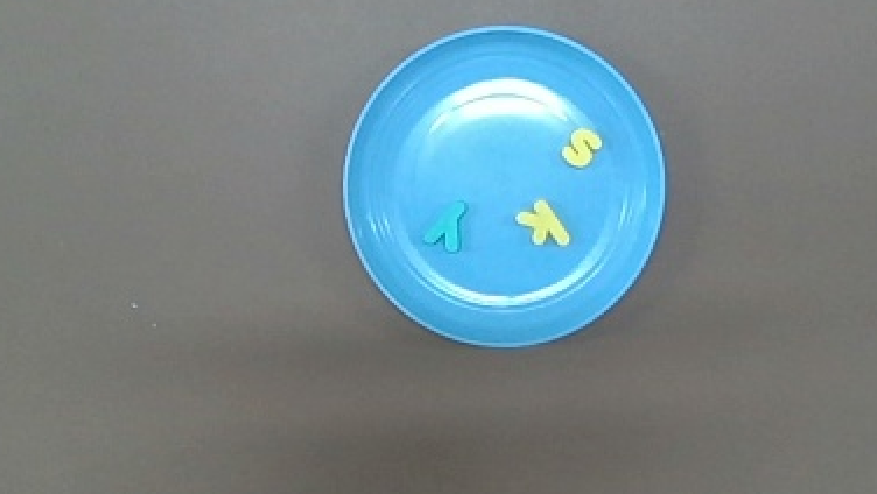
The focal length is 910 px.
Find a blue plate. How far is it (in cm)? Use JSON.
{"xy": [504, 189], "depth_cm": 57.2}
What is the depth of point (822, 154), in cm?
57.6
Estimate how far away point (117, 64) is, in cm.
57.0
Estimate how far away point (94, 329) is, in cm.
58.9
